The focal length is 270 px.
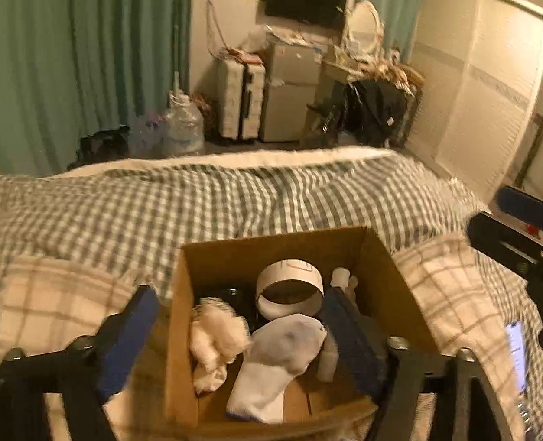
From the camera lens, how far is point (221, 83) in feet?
5.626

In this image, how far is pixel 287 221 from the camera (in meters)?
0.406

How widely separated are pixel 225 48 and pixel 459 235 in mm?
2054

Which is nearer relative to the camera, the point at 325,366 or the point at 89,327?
the point at 89,327

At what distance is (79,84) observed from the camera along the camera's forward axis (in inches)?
56.95

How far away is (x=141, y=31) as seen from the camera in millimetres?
1445

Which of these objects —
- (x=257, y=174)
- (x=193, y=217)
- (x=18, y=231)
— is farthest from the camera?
(x=257, y=174)

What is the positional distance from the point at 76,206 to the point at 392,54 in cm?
289.4

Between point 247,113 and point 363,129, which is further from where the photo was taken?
point 247,113

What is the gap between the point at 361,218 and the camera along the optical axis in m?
0.400

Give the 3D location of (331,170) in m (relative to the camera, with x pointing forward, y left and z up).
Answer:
(0.540, -0.125, 0.102)

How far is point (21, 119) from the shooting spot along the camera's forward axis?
29.61 inches

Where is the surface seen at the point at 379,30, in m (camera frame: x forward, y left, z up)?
(1.896, -1.081, 1.758)

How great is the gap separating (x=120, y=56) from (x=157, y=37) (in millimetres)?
322

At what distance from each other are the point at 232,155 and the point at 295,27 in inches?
72.02

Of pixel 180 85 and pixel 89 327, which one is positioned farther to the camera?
pixel 180 85

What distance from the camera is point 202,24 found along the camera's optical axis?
1577mm

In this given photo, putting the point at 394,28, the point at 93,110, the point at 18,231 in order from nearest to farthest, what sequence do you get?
the point at 18,231
the point at 93,110
the point at 394,28

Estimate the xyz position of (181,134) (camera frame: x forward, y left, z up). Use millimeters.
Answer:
(1489, 536, 526)

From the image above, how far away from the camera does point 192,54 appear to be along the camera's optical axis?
1.726 metres

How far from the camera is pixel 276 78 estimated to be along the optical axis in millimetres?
1709

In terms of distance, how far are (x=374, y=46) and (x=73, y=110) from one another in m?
2.648

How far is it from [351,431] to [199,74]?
2.251m
